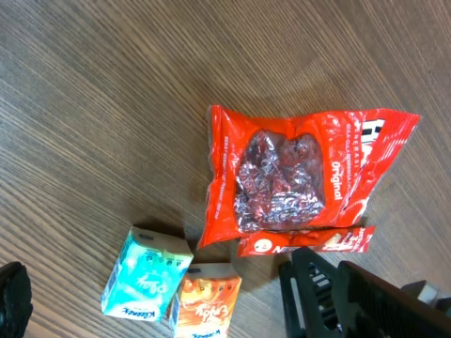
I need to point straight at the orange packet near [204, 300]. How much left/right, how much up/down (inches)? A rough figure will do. right 1 in / down 6 in
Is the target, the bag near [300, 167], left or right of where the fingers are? right
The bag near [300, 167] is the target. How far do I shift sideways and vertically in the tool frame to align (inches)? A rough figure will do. right 3 in / down 1 in
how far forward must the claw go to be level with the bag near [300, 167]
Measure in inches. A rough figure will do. 5 in
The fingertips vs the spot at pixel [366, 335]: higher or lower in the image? higher
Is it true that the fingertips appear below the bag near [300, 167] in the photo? yes
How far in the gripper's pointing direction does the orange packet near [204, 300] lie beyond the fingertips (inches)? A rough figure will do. 4 in
